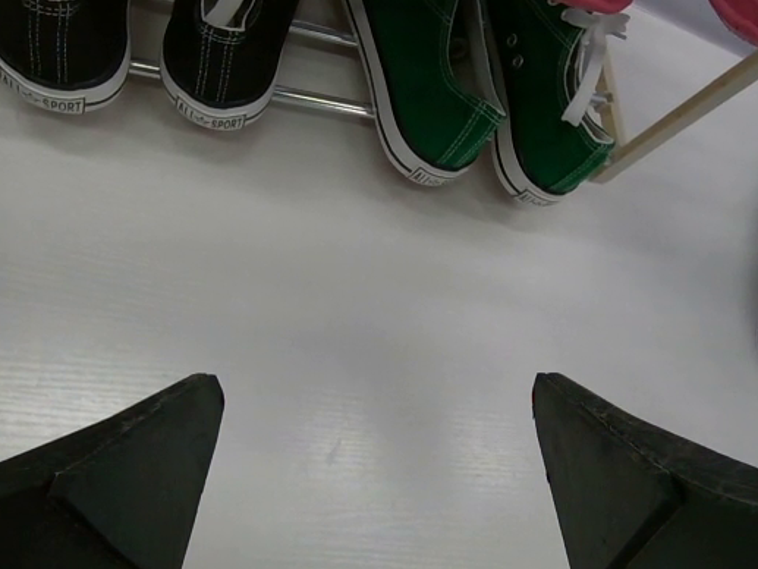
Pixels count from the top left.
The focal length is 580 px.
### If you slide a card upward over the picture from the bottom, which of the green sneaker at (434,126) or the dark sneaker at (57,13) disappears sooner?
the green sneaker

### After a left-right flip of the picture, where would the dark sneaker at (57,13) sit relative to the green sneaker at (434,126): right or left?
right

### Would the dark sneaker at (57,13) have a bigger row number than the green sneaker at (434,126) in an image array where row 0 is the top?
no

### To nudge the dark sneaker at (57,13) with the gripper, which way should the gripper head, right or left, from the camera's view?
left

